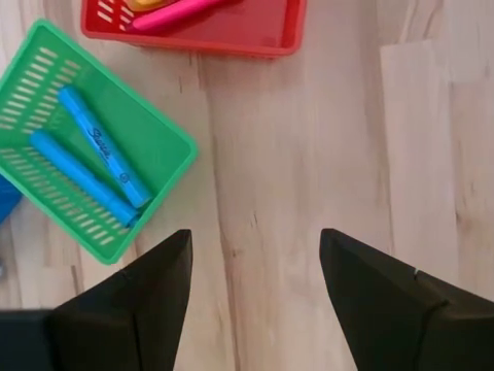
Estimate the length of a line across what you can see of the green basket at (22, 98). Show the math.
Actual size ≈ 15.1 cm
Edges: (0, 80), (157, 208)
Apparent size = √((157 - 0)² + (208 - 80)²) = 203 px
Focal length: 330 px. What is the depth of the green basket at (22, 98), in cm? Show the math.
Depth = focal length × actual size / apparent size = 330 × 15.1 / 203 = 24.5 cm
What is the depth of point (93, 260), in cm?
30.7
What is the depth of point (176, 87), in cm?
28.1
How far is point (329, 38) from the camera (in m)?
0.257
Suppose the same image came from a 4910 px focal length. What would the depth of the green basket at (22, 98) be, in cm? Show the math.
Depth = focal length × actual size / apparent size = 4910 × 15.1 / 203 = 365.2 cm
